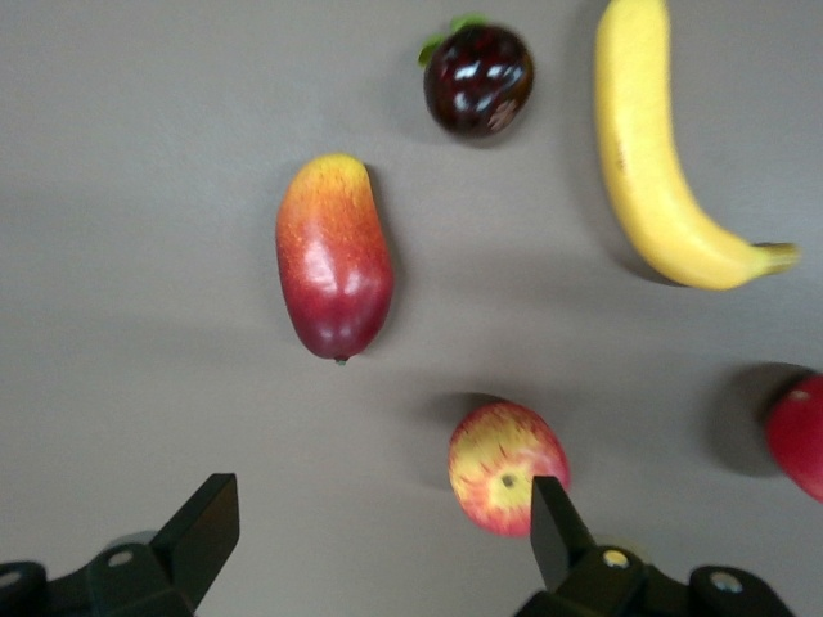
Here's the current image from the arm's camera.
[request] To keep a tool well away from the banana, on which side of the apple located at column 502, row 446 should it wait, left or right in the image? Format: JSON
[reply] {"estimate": "left"}
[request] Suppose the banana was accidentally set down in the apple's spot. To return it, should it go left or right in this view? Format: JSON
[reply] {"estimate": "right"}
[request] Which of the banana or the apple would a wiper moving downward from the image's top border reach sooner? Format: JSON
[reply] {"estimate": "the banana"}
